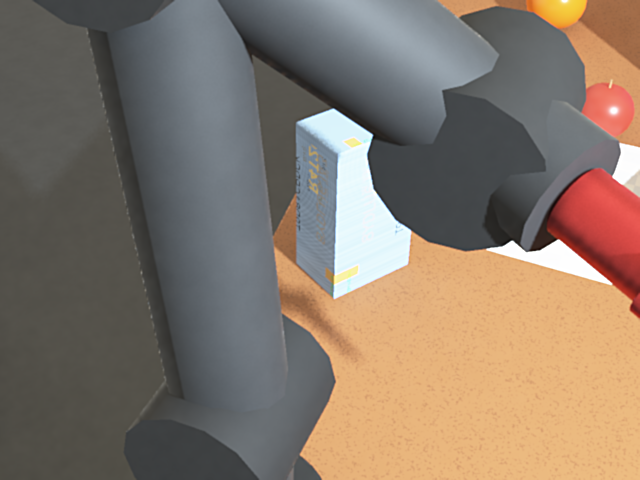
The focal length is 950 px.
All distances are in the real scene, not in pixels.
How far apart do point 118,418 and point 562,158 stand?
1408mm

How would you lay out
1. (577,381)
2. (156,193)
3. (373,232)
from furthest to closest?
(373,232) > (577,381) > (156,193)

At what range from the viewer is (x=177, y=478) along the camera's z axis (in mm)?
598

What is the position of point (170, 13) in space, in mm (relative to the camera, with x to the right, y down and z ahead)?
(-66, -100, 420)

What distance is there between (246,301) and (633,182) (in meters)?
0.689

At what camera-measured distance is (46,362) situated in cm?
186.0

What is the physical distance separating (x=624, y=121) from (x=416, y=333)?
421 mm

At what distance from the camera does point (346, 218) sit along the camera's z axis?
86.8 centimetres

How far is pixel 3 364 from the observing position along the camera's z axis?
1854 millimetres

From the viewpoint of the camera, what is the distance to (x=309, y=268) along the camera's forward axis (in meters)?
0.942

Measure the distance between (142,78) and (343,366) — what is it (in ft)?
1.527

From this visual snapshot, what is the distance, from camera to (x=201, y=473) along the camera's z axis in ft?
1.915

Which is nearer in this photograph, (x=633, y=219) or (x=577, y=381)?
(x=633, y=219)

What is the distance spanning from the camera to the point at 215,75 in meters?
0.447

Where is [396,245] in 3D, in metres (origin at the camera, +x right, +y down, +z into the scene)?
(0.076, 0.005, 0.936)

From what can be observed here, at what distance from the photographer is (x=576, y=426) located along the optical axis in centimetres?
80.1

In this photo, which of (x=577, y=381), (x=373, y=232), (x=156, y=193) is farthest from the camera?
(x=373, y=232)

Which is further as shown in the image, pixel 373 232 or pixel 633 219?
pixel 373 232

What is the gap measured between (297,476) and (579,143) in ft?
1.159

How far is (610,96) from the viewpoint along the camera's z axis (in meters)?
1.113

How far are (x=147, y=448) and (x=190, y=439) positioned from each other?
0.133 ft

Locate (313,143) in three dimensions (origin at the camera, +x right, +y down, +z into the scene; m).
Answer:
(-0.006, -0.086, 0.845)
